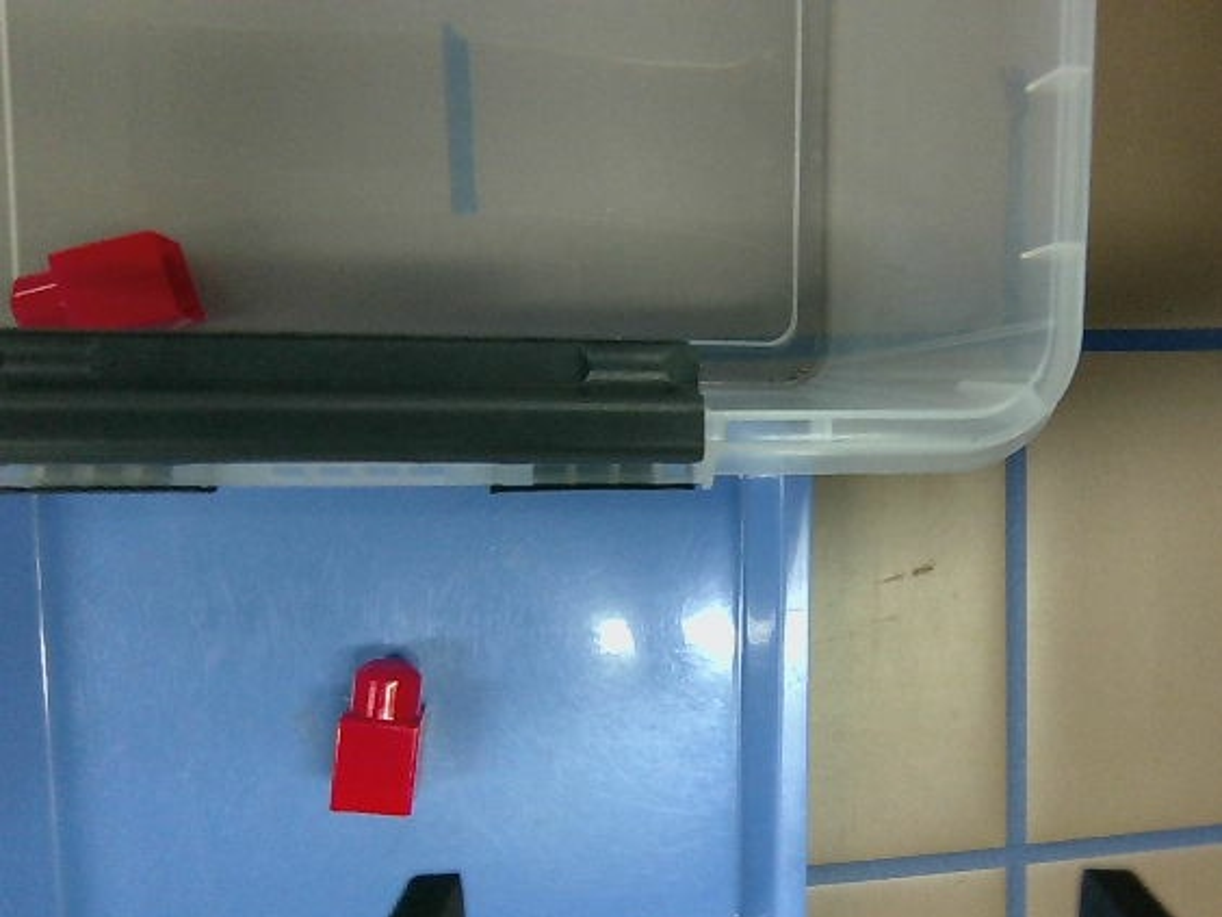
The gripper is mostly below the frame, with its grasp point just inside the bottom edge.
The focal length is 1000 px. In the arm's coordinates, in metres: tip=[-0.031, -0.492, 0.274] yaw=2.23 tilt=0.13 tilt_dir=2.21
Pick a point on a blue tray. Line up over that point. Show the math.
Blue tray: at (603, 640)
Going straight down, the gripper lands at: (642, 590)
Error right in the image: about -0.017 m
Error up in the image: about -0.021 m
Image right, in the arm's axes = (cos(yaw), sin(yaw)) = (cos(2.23), sin(2.23)) = (-0.612, 0.790)
Image up, in the arm's axes = (-sin(yaw), cos(yaw)) = (-0.790, -0.612)
Move = error right * image right + error up * image up = -0.017 * (-0.612, 0.790) + (-0.021) * (-0.790, -0.612) = (0.027, -0.001) m
Target = tip + move = (-0.031, -0.492) + (0.027, -0.001) = (-0.004, -0.493) m
Distance to move = sqrt(0.027^2 + (-0.001)^2) = 0.027 m
Lined up before moving (within 0.02 m)? 0.027 >= 0.02, so no
